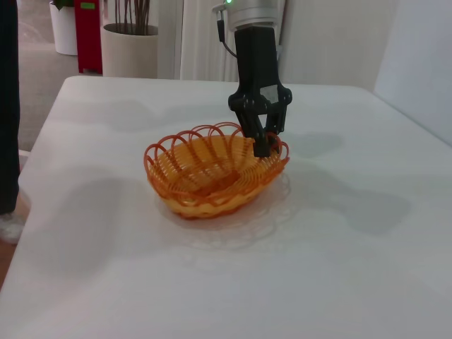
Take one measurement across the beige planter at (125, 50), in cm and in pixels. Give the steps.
True size: about 32.3 cm
Endpoints: (102, 50), (157, 51)
Apparent size = sqrt((157 - 102)^2 + (51 - 50)^2) = 55 px
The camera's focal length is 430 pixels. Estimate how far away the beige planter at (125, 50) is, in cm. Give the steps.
Depth = focal length * true size / apparent size = 430 * 32.3 / 55 = 252.5 cm
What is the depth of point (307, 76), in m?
1.653
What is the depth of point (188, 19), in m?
2.075
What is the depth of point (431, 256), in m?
0.417
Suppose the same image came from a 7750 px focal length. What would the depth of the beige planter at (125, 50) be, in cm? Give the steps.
Depth = focal length * true size / apparent size = 7750 * 32.3 / 55 = 4551.4 cm
